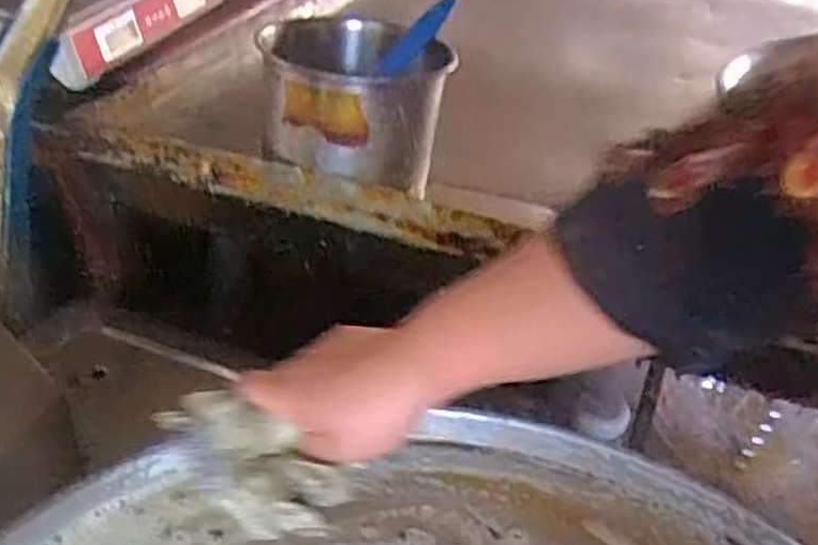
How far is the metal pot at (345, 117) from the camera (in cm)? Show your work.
Endpoints: (263, 63), (459, 63)
Actual size ≈ 15.8 cm
Apparent size = 459 − 263 = 196 px
Focal length ≈ 830 px
Distance = focal length × actual size ÷ apparent size = 830 × 15.8 ÷ 196 = 66.9 cm
